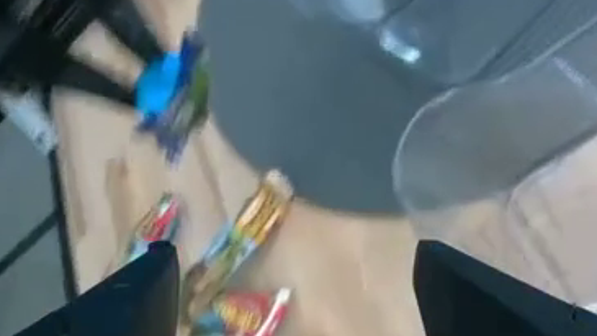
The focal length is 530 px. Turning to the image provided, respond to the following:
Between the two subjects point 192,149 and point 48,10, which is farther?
point 192,149

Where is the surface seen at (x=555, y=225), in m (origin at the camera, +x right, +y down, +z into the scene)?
(0.129, 0.029, 0.278)

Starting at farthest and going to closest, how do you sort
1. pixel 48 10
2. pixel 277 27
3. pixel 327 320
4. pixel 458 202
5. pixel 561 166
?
1. pixel 277 27
2. pixel 327 320
3. pixel 458 202
4. pixel 561 166
5. pixel 48 10

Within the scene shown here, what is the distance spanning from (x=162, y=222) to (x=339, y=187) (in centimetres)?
15.1

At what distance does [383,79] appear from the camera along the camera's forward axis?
35.7 centimetres

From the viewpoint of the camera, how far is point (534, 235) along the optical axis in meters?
0.282

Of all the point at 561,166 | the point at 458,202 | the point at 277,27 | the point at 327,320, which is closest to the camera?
the point at 561,166

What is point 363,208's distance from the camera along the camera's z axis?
34.1 cm

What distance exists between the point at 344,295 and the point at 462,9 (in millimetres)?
191

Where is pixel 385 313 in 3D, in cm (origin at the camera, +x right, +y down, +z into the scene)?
(5.0, 8.6, 31.6)

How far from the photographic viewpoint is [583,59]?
11.42 inches

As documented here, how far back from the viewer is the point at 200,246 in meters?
0.415

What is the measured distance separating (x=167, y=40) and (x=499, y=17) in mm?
307

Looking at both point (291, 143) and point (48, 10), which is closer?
point (48, 10)

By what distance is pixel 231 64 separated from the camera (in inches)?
17.50

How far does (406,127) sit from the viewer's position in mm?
335

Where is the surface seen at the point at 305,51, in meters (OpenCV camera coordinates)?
(0.004, -0.086, 0.403)

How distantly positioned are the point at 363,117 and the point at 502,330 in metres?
0.288

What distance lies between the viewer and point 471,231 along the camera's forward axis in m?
0.301

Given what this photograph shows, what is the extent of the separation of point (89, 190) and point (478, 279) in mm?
495

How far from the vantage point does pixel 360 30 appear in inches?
14.86

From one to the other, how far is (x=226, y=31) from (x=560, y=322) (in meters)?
0.421

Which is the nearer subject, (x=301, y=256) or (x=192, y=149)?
(x=301, y=256)
